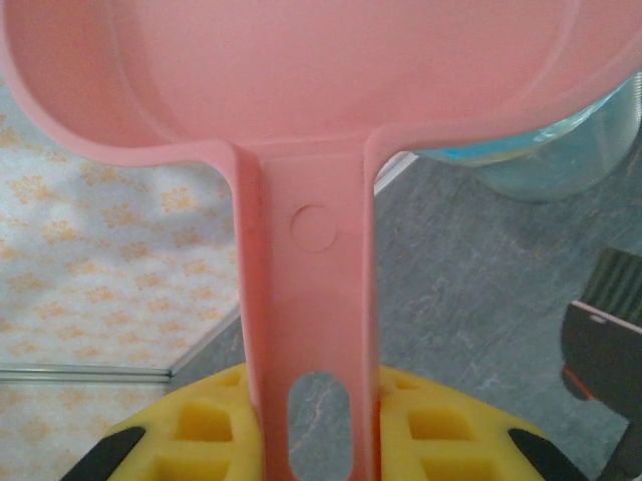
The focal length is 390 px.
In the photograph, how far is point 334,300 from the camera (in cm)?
7.5

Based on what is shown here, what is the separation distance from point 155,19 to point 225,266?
737mm

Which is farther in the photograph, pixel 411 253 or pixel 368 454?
pixel 411 253

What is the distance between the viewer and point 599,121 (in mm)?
387

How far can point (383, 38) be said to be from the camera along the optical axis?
0.102 metres

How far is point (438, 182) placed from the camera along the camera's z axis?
2.151 ft

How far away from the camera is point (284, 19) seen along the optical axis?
4.12 inches

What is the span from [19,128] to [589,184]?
0.724 metres

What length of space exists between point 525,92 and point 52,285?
82.4 cm

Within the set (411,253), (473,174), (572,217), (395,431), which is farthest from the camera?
(411,253)

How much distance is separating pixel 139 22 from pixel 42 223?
2.056 feet

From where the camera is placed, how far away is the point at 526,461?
0.056 m

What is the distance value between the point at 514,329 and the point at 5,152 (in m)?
0.704

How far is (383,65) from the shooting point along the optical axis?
103mm

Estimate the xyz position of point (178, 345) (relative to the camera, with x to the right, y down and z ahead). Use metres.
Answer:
(-0.374, 0.275, 0.993)

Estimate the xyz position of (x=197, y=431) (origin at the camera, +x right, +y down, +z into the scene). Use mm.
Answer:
(-24, 36, 73)

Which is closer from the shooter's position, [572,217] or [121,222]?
[572,217]

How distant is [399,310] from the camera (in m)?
0.639

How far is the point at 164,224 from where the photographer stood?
0.680 metres

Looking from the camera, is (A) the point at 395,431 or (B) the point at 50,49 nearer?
(A) the point at 395,431

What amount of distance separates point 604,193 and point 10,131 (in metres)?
0.751

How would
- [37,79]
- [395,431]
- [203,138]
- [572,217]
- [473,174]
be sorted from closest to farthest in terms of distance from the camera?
[395,431]
[37,79]
[203,138]
[572,217]
[473,174]

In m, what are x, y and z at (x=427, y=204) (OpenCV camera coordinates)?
(0.172, -0.054, 0.659)
